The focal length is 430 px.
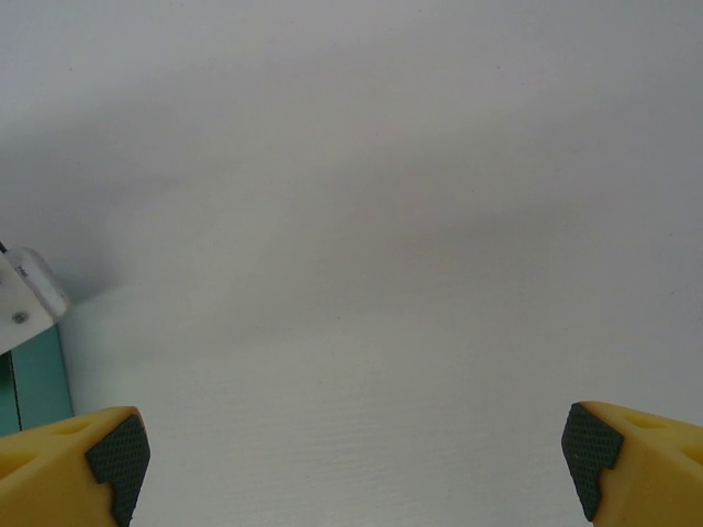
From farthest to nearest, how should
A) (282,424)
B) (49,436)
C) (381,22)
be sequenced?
(381,22) → (282,424) → (49,436)

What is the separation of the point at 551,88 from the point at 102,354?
29.2cm

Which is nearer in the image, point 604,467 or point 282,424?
point 604,467

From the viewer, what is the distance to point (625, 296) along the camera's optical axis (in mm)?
188

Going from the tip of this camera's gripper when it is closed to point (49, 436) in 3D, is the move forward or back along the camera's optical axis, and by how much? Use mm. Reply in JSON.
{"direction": "back", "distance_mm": 18}

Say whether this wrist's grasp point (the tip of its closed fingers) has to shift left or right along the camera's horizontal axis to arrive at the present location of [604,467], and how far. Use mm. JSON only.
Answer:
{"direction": "right", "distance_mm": 47}

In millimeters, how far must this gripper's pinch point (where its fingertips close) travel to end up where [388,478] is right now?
124

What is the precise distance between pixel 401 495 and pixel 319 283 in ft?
0.357

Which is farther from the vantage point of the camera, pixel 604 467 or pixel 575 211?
pixel 575 211

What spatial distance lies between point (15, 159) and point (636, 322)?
15.89 inches

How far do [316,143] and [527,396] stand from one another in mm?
172

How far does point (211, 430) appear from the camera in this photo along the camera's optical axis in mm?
227

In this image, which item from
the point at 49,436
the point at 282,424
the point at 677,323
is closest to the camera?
the point at 49,436

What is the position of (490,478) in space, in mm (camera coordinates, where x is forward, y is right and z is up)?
(187, 60, -95)

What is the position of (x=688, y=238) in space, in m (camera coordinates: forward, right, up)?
(0.186, 0.147, 0.011)

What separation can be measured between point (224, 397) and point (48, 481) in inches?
6.65

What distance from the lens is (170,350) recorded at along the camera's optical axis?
24.4 cm

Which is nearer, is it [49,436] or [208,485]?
[49,436]

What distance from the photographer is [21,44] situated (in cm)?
33.6

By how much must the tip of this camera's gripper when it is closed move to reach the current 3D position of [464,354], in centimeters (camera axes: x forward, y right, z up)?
(10.7, 5.1, -0.7)

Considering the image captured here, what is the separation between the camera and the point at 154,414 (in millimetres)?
238

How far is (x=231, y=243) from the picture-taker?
9.77 inches

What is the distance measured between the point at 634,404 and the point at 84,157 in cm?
35.1

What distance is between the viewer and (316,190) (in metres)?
0.240

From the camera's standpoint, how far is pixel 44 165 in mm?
302

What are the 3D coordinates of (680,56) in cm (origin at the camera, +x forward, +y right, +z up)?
(20.3, 15.6, 9.9)

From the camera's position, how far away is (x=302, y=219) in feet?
0.784
